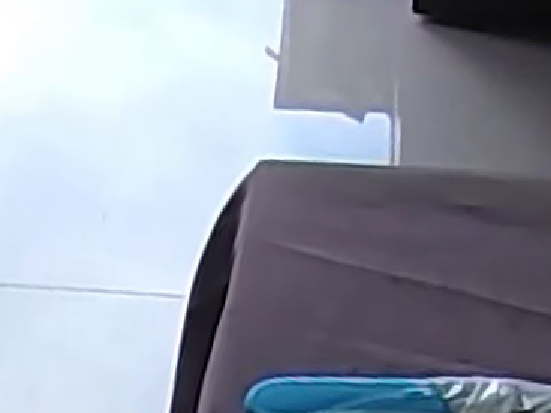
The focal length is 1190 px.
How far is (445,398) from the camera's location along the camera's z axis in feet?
1.52

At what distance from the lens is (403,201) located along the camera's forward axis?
572mm

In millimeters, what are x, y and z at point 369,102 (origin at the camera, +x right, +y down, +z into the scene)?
(149, -166, 1913)

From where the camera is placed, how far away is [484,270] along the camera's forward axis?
0.54 m

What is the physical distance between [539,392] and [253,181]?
187 mm

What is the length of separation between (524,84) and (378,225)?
1.20 m

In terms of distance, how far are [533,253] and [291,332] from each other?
11.8cm

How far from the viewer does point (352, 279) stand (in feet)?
1.75

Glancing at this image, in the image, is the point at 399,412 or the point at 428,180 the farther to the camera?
the point at 428,180

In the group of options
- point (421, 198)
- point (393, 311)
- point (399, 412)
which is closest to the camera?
point (399, 412)

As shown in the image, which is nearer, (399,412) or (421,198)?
(399,412)

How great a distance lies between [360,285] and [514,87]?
125.1 cm

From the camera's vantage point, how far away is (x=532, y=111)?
5.757ft

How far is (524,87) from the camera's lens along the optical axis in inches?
67.77

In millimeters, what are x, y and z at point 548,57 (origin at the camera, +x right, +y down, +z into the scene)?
(371, -204, 1652)

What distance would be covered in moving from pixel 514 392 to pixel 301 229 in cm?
14.0

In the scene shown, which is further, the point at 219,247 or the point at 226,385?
the point at 219,247

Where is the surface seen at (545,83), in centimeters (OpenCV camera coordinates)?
(37.6, -17.4, 169.7)

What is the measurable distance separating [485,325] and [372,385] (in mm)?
63

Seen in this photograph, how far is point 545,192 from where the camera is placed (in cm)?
57.6

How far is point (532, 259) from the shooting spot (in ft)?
1.79

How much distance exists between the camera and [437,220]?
0.56m

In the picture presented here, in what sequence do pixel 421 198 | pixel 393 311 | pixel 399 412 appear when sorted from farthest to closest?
pixel 421 198 → pixel 393 311 → pixel 399 412
